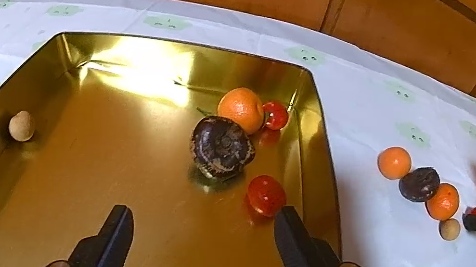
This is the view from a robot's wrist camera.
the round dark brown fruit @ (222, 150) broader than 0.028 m Yes.
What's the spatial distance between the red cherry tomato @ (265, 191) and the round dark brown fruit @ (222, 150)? The distance is about 0.045 m.
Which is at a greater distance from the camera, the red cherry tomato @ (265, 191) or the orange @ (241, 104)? The farther one is the orange.
